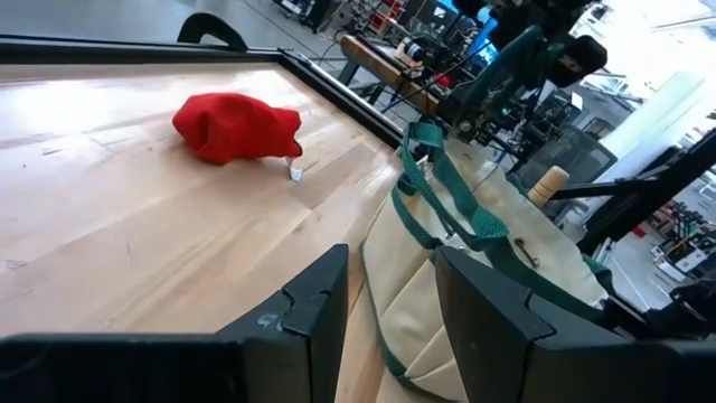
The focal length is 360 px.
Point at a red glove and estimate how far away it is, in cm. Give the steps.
Position in the image: (232, 128)
Edge pixels: (177, 130), (299, 125)
Apparent size = √((299 − 177)² + (130 − 125)²) = 122 px
Actual size ≈ 12.5 cm
Distance from the camera = focal length × actual size / apparent size = 360 × 12.5 / 122 = 36.9 cm
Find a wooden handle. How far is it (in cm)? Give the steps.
Position in the image: (555, 178)
Edge pixels: (532, 201), (563, 170)
Apparent size = √((563 − 532)² + (201 − 170)²) = 44 px
Actual size ≈ 4.3 cm
Distance from the camera = focal length × actual size / apparent size = 360 × 4.3 / 44 = 35.2 cm
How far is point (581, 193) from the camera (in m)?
0.69
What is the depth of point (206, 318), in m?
0.24
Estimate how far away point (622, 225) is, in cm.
69.4
